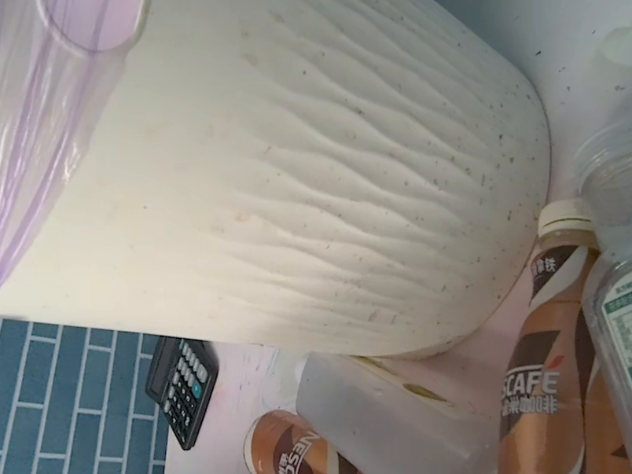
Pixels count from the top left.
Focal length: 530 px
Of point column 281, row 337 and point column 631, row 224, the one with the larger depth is point column 281, row 337.
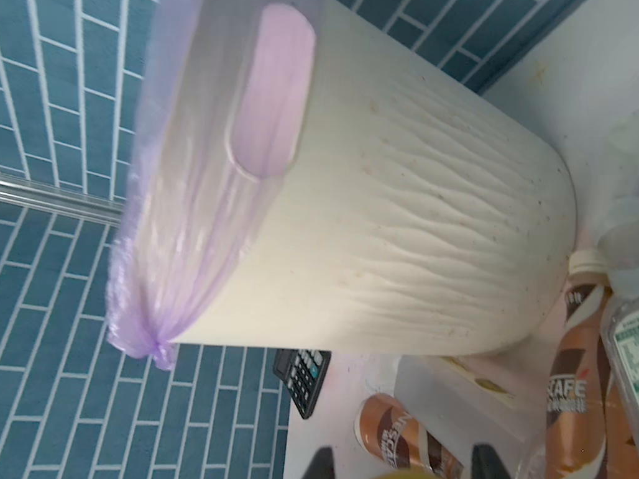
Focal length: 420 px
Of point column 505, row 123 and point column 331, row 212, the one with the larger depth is point column 505, row 123.
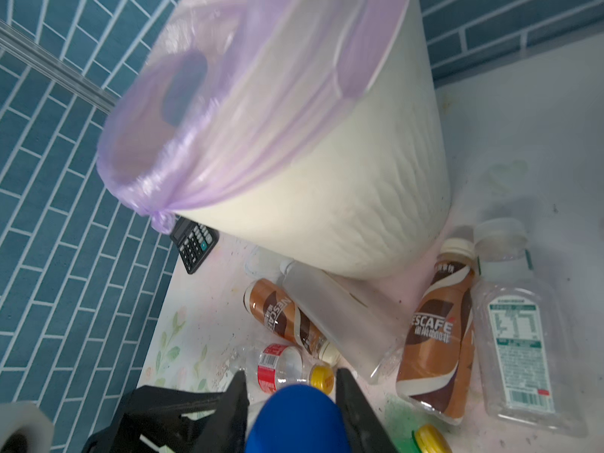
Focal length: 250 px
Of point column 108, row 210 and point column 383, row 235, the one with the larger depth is point column 108, row 210.
